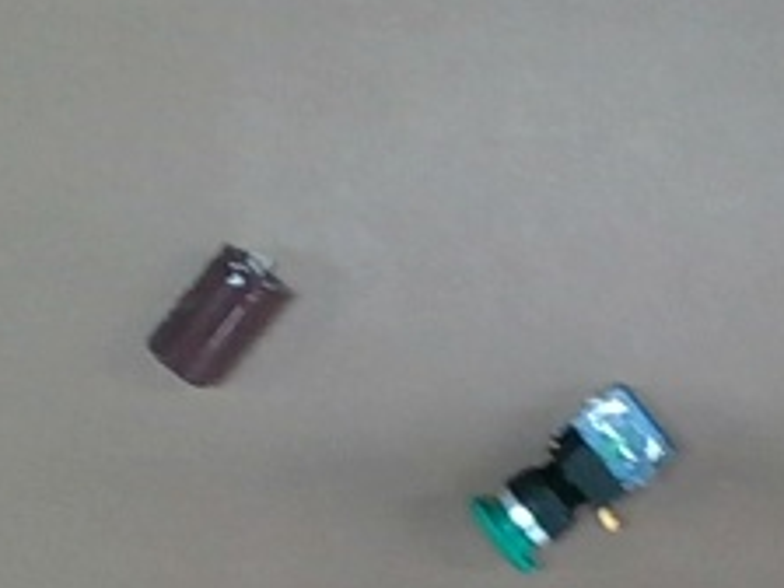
Which of the green-capped button at pixel <568, 495> or the dark-red cylinder at pixel <222, 316> has the larger y coordinate if y increases downward in the image?
(A) the dark-red cylinder (B) the green-capped button
=> B
Would nudging the green-capped button at pixel <568, 495> leftward in the camera's view give it more room from the dark-red cylinder at pixel <222, 316>?
(A) yes (B) no
=> B
If I tell you to grab whichever is farther right in the image, which do you take, the dark-red cylinder at pixel <222, 316> or the green-capped button at pixel <568, 495>?
(A) the green-capped button (B) the dark-red cylinder
=> A
If you convert top-origin pixel y to y-up coordinates using y' = height - y, which has the larger y', the green-capped button at pixel <568, 495> or the dark-red cylinder at pixel <222, 316>?
(A) the dark-red cylinder (B) the green-capped button
=> A
